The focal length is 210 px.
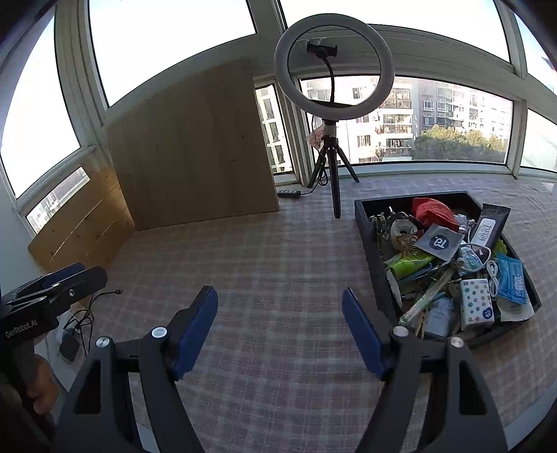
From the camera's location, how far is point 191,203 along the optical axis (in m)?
0.595

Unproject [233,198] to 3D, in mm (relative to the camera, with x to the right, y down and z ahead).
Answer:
(-124, -91, 571)

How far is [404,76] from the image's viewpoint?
40.5 centimetres

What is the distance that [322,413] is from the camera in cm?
20.1

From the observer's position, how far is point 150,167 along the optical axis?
1.819 feet

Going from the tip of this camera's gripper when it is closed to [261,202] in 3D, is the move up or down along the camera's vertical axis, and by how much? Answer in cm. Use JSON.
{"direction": "up", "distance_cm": 11.6}

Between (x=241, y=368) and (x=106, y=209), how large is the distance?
70.8 cm

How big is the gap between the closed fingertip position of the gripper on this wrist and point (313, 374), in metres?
0.208

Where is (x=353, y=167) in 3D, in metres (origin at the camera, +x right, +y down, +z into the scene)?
(0.241, -0.207, 0.636)

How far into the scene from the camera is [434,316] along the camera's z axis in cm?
23.5

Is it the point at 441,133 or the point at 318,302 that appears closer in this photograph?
the point at 318,302

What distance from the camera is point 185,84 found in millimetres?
428

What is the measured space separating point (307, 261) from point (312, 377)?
22.3cm

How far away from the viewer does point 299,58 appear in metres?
0.376

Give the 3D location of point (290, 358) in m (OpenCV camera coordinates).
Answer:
(0.017, 0.186, 0.276)

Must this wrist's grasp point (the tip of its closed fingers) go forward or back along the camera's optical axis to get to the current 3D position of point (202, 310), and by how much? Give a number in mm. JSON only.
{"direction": "back", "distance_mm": 39}

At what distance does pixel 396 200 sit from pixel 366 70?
0.351m

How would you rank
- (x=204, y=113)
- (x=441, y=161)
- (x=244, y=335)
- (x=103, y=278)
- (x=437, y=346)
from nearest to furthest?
(x=437, y=346)
(x=103, y=278)
(x=244, y=335)
(x=204, y=113)
(x=441, y=161)

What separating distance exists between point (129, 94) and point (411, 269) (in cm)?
85.7

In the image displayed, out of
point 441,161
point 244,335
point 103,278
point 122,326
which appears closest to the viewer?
point 103,278

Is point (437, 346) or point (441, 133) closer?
point (437, 346)

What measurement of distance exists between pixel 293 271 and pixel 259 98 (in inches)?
19.15

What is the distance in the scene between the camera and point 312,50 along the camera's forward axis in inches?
13.85

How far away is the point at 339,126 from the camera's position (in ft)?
1.902

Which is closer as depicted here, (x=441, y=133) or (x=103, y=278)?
(x=103, y=278)

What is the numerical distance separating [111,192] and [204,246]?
0.483m

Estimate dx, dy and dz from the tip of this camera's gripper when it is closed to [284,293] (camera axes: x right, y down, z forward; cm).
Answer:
(1.0, 7.2, 24.1)
